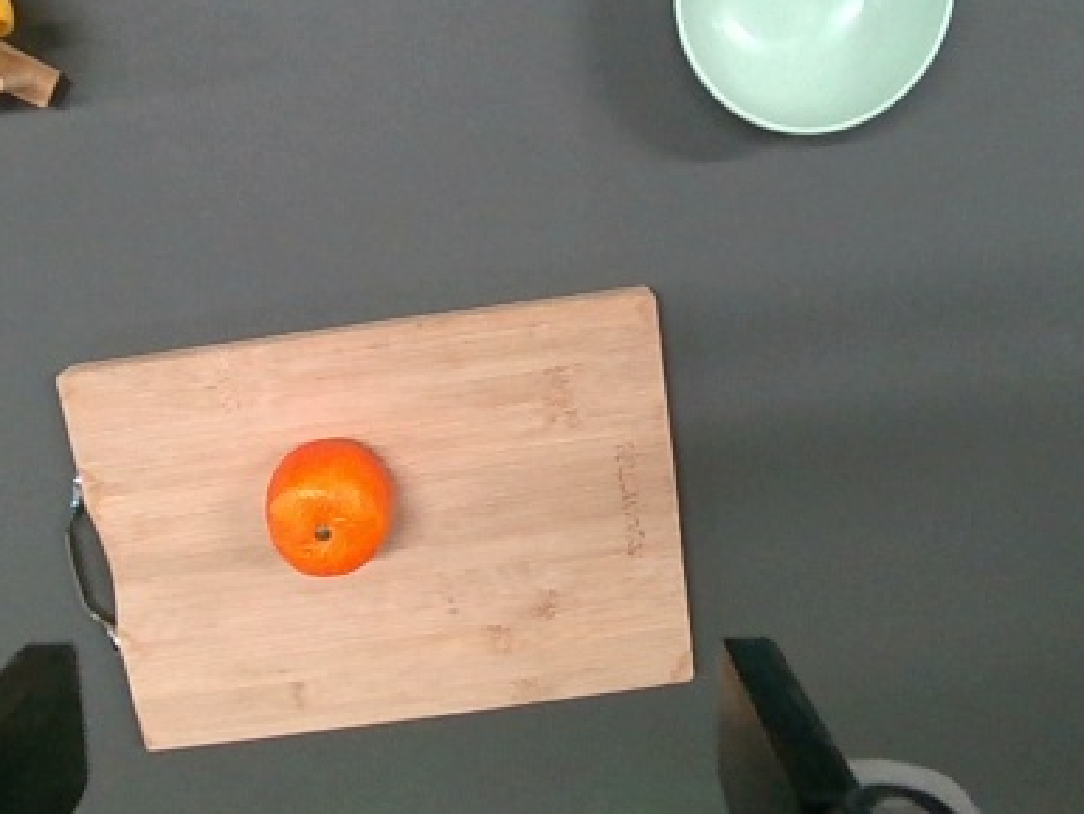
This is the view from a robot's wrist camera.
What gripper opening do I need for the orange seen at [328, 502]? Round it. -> Around 7 cm, I'd say.
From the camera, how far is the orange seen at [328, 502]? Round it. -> It's 56 cm away.
